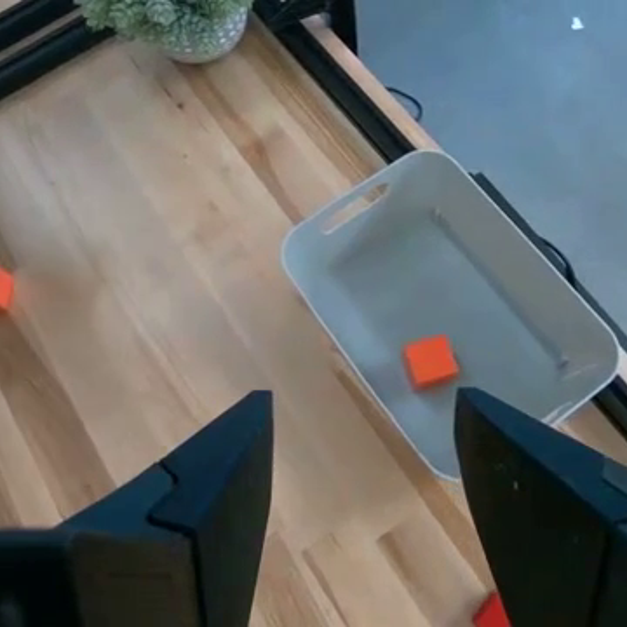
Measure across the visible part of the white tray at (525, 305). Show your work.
Physical size: about 15.5 cm
Opposite edges: (361, 377), (532, 244)
Size in the image = sqrt((532 - 361)^2 + (377 - 244)^2) = 217 px
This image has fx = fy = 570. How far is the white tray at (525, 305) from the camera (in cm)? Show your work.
Distance = focal length * physical size / size in the image = 570 * 15.5 / 217 = 40.7 cm
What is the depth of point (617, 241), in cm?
140.3
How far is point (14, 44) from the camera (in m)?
0.55
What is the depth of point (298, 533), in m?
0.40
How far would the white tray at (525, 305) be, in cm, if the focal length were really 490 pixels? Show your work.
Distance = focal length * physical size / size in the image = 490 * 15.5 / 217 = 35.0 cm
